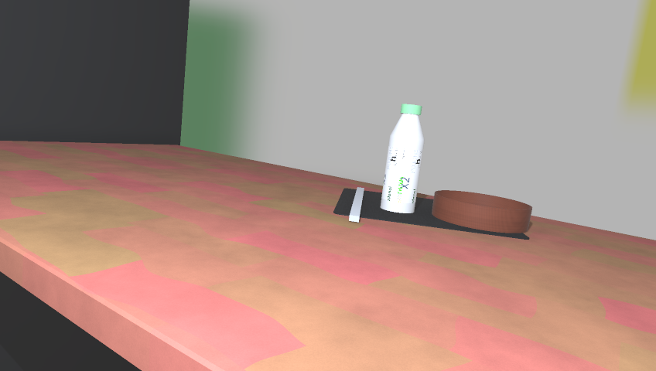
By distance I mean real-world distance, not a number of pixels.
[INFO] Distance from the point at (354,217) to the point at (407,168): 13.3 cm
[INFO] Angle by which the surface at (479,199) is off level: 90°
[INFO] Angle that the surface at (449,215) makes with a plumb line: 1°
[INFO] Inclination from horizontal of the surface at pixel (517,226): 89°
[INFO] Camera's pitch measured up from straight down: 82°
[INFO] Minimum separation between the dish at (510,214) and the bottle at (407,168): 2.6 cm
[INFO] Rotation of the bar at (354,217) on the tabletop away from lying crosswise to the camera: 84°
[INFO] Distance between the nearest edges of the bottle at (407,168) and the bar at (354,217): 2.9 cm
